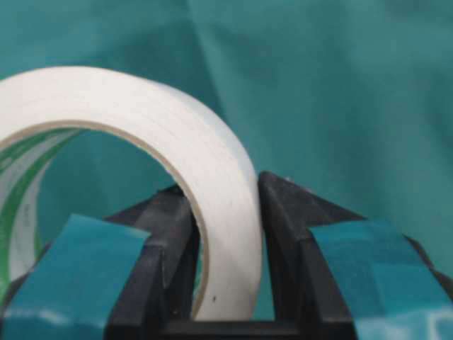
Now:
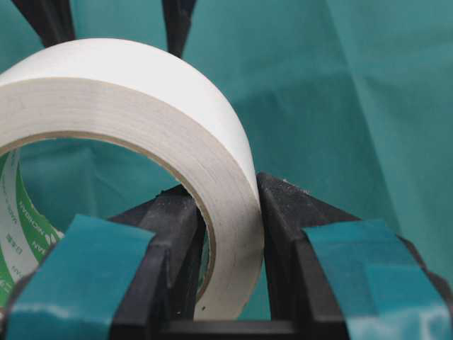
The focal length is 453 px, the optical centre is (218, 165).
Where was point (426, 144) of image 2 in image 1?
[265, 93]
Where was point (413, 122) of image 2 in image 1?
[248, 68]
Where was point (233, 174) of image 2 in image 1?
moved
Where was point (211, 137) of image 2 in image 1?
moved
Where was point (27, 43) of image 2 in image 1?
out of view
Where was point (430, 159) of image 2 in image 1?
[271, 111]
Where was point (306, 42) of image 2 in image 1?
out of view
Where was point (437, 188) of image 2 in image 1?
[279, 143]
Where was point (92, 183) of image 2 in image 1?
out of view
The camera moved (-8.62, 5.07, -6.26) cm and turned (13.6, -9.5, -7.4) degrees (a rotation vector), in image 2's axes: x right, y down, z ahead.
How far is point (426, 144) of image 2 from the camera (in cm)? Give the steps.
Match in image 1: (265, 93)
Lens distortion: small
With the camera's turn undone = (265, 93) rotated by (-13.6, 9.5, 7.4) degrees = (345, 212)
Shift in x = 345 - 426 = -81 px
Pixels from centre = 345 - 218 = 127 px
Depth = (focal length · move right - pixels from centre · move ahead) / shift = (453 · (-8.62) - 127 · (-6.26)) / (-81) = (-3904.86 - (-795.02)) / (-81) = -3109.84 / (-81) = 38.4 cm
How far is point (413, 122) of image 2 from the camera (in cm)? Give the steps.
Match in image 1: (248, 68)
Lens distortion: small
With the camera's turn undone = (248, 68) rotated by (-13.6, 9.5, 7.4) degrees = (329, 185)
Shift in x = 329 - 413 = -84 px
Pixels from centre = 329 - 218 = 111 px
Depth = (focal length · move right - pixels from centre · move ahead) / shift = (453 · (-8.62) - 111 · (-6.26)) / (-84) = (-3904.86 - (-694.86)) / (-84) = -3210 / (-84) = 38.2 cm
